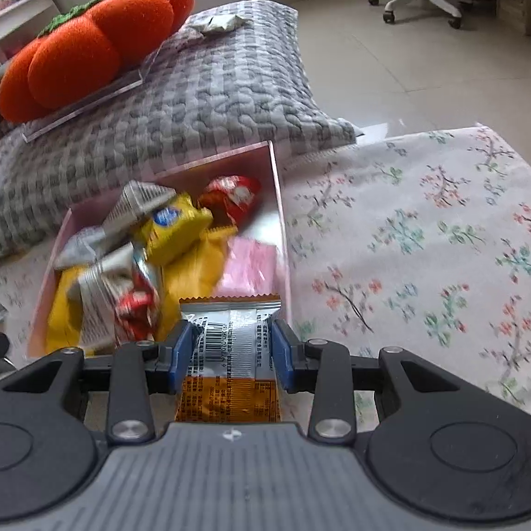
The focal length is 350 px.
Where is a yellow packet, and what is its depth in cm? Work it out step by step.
Pixel: (173, 229)
Edges: (146, 256), (195, 207)
Apparent size = √((195 - 146)² + (256 - 207)²) = 69 px
Physical size ≈ 5.5 cm
Distance from the camera = focal length · physical size / apparent size = 350 · 5.5 / 69 = 27.9 cm
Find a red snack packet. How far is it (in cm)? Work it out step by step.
Pixel: (229, 194)
Edges: (206, 185), (252, 206)
Apparent size = √((252 - 206)² + (206 - 185)²) = 51 px
Physical size ≈ 4.6 cm
Distance from the camera = focal length · physical size / apparent size = 350 · 4.6 / 51 = 31.6 cm
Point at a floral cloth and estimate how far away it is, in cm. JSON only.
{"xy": [463, 265], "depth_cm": 22.7}
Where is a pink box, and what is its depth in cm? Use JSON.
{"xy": [252, 160], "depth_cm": 32.0}
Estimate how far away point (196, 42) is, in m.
0.500
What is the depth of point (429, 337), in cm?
20.8
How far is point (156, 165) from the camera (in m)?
0.363
